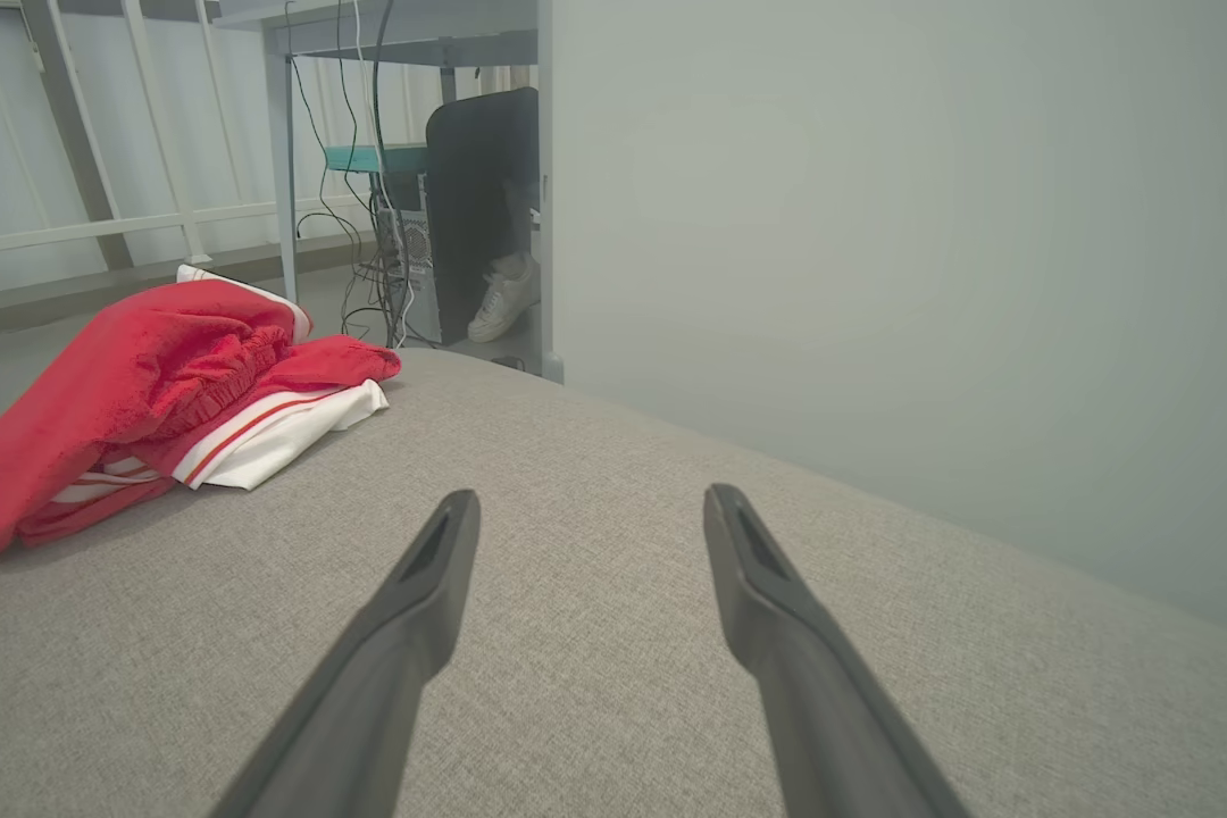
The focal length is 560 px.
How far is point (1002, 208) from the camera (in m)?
0.476
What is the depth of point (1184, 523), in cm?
46.5
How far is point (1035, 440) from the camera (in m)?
0.518
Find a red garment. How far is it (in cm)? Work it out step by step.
Position in the image: (182, 353)
Opposite edges: (91, 323), (173, 483)
Size in the image = sqrt((173 - 91)**2 + (483 - 323)**2) = 180 px
Real size ~ 9.9 cm
Distance from the camera = focal length * real size / size in the image = 560 * 9.9 / 180 = 30.8 cm
